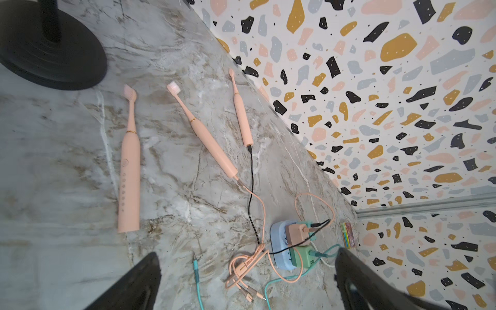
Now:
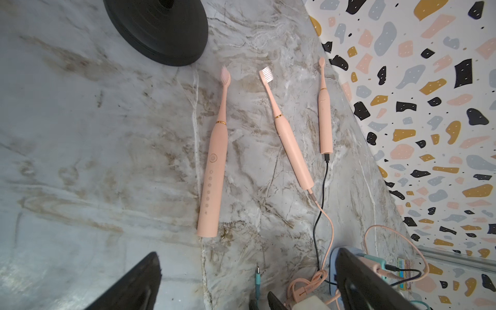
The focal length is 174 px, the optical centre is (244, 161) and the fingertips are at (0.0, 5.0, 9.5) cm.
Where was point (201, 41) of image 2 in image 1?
[98, 66]
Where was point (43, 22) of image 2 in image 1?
out of view
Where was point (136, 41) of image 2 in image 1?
[27, 73]
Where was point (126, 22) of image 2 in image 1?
[12, 59]
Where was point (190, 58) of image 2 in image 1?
[90, 82]
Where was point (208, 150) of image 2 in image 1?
[121, 158]
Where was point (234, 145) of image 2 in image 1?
[152, 150]
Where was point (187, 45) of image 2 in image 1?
[83, 71]
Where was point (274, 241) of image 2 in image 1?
[208, 227]
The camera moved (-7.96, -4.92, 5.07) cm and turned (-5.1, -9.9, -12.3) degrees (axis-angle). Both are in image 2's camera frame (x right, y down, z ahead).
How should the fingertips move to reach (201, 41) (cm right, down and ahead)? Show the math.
In image 1: (98, 66)
Lens distortion: small
With the camera's turn undone = (98, 66) rotated by (5.1, 9.9, 12.3) degrees = (159, 32)
Disparity in x = 159 - 201 = -42 px
Pixels from centre = 159 - 244 = -85 px
Depth = (focal length · move right - pixels from centre · move ahead) / disparity = (174 · (-7.96) - (-85) · 5.07) / (-42) = (-1385.04 - (-430.95)) / (-42) = -954.09 / (-42) = 22.7 cm
Right of the camera ≈ -5.8 cm
Down from the camera ≈ -14.6 cm
From the fingertips = (right, down, depth) - fingertips = (-5.8, -14.6, 22.7) - (0.0, 5.0, 9.5) = (-5.8, -19.6, 13.2) cm
Between the fingers? no
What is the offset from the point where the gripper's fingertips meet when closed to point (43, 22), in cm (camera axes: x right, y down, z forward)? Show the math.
In image 1: out of view, so can't triangulate
Depth ≈ 15.8 cm
Right of the camera ≈ -18.3 cm
Down from the camera ≈ -11.8 cm
From the fingertips = (right, down, depth) - fingertips = (-18.3, -11.8, 15.8) - (0.0, 5.0, 9.5) = (-18.3, -16.8, 6.3) cm
Between the fingers? no
